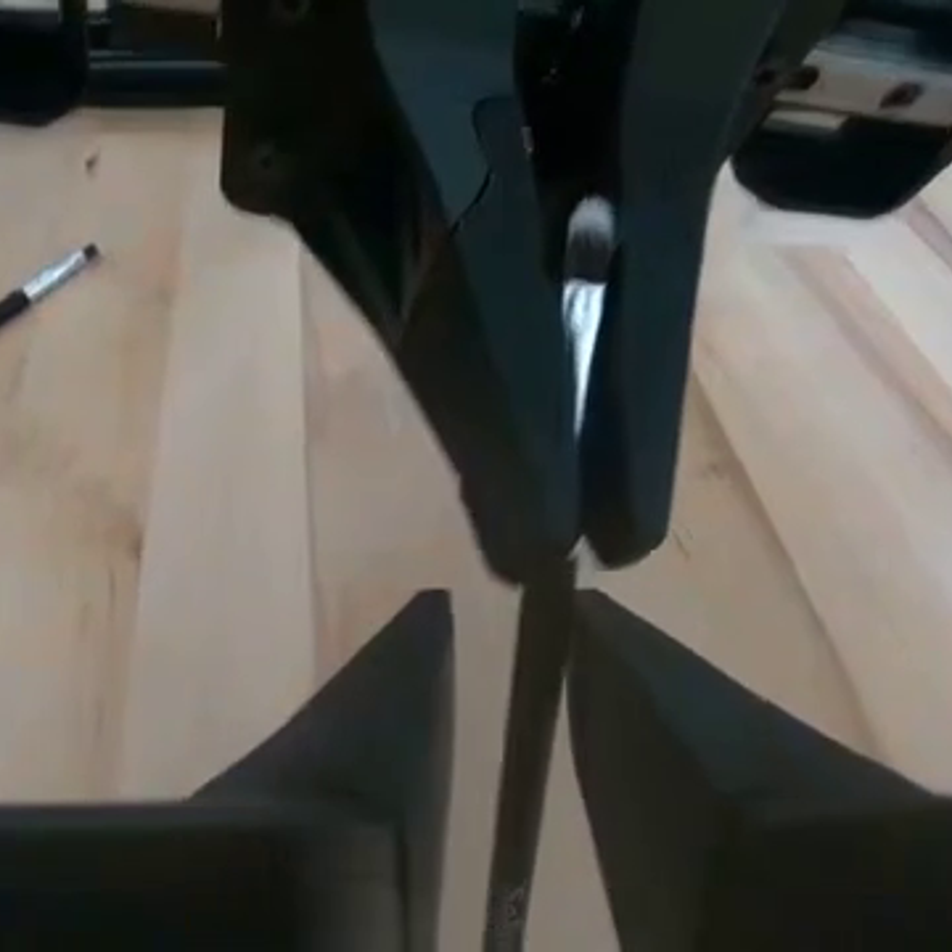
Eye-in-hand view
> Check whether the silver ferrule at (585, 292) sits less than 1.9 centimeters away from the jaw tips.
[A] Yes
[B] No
[B]
